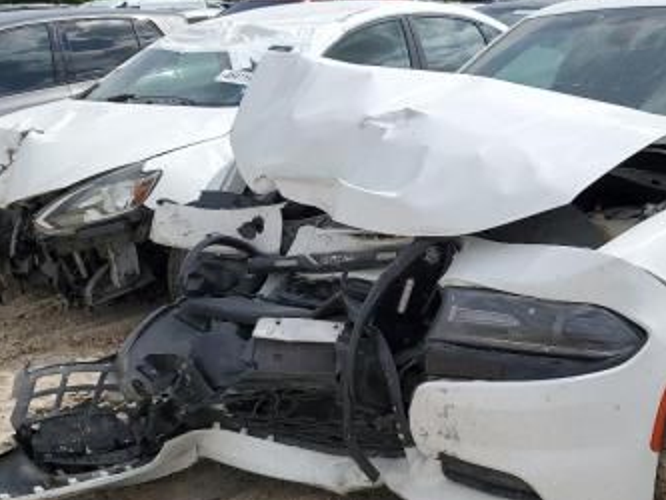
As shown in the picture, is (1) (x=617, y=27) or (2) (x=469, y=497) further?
(1) (x=617, y=27)

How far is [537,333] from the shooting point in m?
2.74

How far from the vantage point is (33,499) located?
3456 millimetres

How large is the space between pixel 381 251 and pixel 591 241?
26.5 inches

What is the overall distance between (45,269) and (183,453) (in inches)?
98.5

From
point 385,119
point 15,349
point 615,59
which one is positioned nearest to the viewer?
point 385,119

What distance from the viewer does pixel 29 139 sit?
19.4 ft

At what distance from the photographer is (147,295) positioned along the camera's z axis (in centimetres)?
615

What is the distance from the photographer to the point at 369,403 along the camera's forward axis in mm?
3055

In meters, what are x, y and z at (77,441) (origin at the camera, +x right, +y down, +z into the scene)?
(-0.86, 0.65, 3.61)

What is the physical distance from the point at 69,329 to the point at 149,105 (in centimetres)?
140

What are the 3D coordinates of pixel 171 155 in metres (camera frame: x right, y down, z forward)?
(-0.82, -0.48, 5.55)

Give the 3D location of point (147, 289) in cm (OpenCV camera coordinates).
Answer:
(-106, 23, 614)

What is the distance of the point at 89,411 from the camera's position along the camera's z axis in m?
3.70

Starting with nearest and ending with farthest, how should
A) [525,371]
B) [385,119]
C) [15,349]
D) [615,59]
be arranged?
1. [525,371]
2. [385,119]
3. [615,59]
4. [15,349]

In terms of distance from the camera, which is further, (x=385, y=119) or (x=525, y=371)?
(x=385, y=119)

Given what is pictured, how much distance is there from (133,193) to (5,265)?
121 centimetres

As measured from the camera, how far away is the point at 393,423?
304 cm

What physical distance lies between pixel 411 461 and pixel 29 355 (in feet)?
9.78

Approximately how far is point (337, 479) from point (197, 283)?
0.94 metres

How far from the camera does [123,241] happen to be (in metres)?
5.27

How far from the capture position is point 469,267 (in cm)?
295
